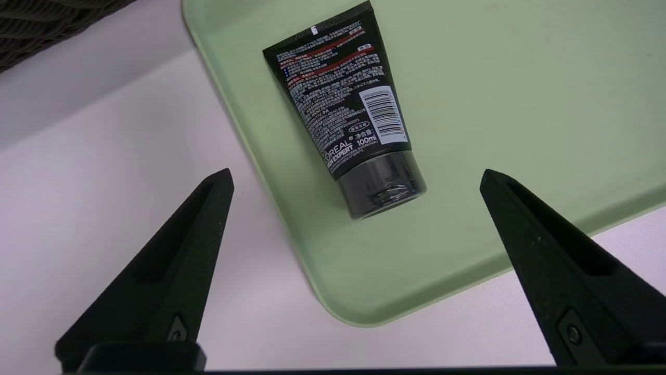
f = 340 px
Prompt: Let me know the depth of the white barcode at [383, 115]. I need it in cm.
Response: Approximately 18.8 centimeters.

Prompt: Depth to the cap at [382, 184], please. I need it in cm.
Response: Approximately 18.2 centimeters.

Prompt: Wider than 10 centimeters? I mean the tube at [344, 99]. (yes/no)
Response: No.

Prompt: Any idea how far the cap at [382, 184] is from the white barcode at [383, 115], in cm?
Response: Approximately 3.9 centimeters.

